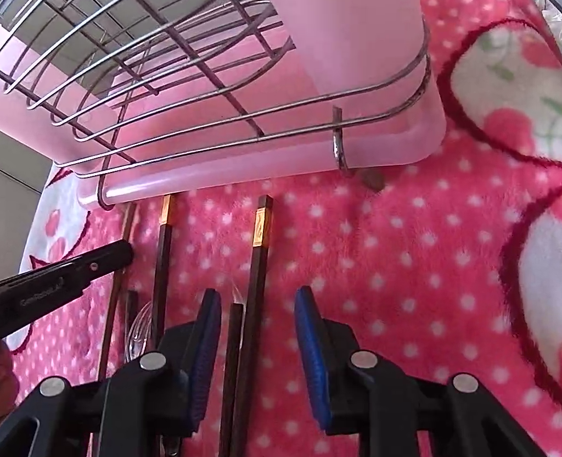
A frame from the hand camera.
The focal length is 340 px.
What's the depth to the point at (304, 91)?
A) 10 inches
B) 6 inches
-> B
Is the shorter dark stick located at (231, 360) less than 3.7 inches away from where the picture was taken?
A) Yes
B) No
-> B
Depth estimate for the point at (480, 372), please.
A) 10 inches
B) 5 inches
-> B
